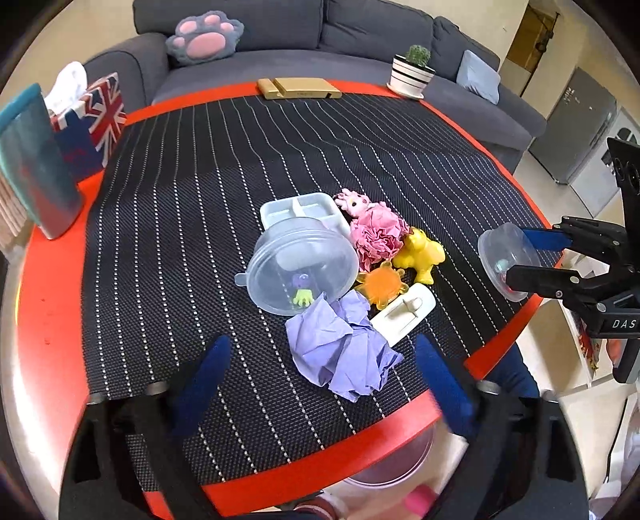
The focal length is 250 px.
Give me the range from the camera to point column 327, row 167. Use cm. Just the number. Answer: 22.1
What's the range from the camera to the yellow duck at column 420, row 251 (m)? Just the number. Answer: 0.163
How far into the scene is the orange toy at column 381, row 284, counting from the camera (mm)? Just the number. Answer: 158
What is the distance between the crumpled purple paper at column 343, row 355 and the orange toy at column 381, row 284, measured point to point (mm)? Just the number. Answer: 71
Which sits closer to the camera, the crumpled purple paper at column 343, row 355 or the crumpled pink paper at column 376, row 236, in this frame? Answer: crumpled purple paper
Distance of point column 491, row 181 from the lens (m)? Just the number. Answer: 0.299
